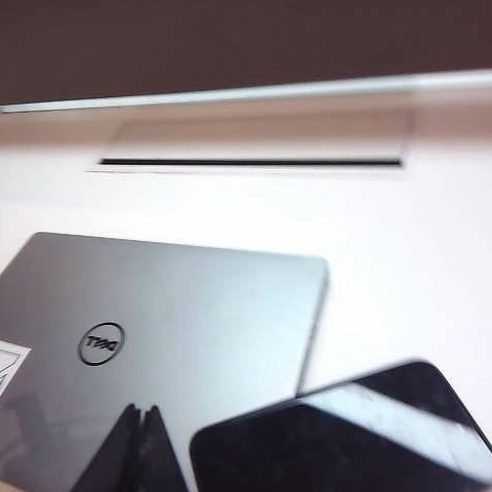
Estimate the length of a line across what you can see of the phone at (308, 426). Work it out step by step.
Actual size ≈ 15.6 cm
Opposite edges: (207, 426), (478, 426)
Size in the image = 478 - 207 = 271 px
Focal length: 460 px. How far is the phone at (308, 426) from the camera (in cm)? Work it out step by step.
Depth = focal length * actual size / size in the image = 460 * 15.6 / 271 = 26.5 cm
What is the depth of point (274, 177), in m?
0.496
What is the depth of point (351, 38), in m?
0.501
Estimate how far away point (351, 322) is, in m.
0.350
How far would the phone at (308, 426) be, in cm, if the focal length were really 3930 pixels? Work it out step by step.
Depth = focal length * actual size / size in the image = 3930 * 15.6 / 271 = 226.2 cm
